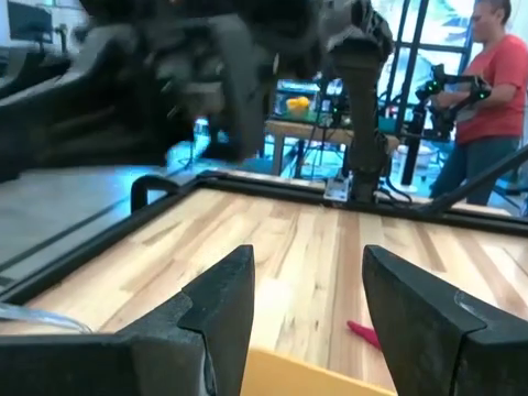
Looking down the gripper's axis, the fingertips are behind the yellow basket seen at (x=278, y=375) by 8.7 cm.
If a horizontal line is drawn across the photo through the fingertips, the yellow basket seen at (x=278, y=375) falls below it.
